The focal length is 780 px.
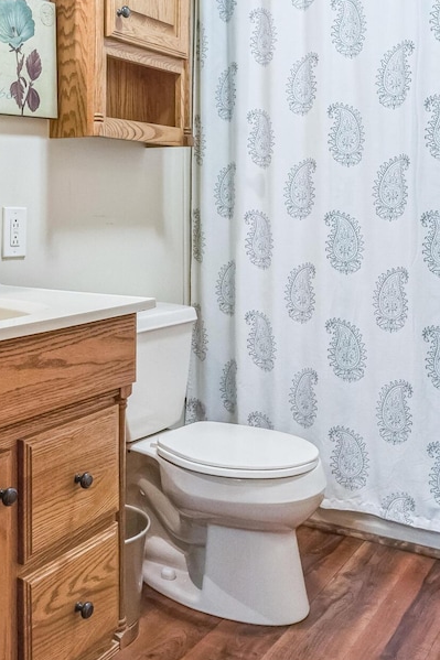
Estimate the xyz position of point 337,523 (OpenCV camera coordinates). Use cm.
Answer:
(38, 63, 260)

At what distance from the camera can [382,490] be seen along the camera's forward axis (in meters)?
2.46

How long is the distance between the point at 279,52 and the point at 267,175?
1.30 feet

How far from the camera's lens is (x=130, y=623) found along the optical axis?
191 cm

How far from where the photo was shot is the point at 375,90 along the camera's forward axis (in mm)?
2313

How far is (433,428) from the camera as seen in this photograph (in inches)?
92.5

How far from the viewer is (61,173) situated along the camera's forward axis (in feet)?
6.88

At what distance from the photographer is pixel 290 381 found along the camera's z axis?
2.56m

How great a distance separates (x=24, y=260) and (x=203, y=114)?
959mm

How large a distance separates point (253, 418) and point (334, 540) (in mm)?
466

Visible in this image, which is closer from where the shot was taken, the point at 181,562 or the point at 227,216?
the point at 181,562

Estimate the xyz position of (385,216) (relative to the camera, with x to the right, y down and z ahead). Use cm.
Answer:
(50, -34, 234)

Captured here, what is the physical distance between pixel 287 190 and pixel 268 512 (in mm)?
1055

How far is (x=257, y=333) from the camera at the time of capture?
2.61 m

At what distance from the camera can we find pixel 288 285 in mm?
2525

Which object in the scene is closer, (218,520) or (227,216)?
(218,520)

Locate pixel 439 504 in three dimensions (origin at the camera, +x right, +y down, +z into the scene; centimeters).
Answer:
(65, 52, 238)

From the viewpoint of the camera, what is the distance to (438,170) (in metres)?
2.24

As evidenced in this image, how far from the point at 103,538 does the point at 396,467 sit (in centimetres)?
112

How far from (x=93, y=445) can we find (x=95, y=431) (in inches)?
1.1
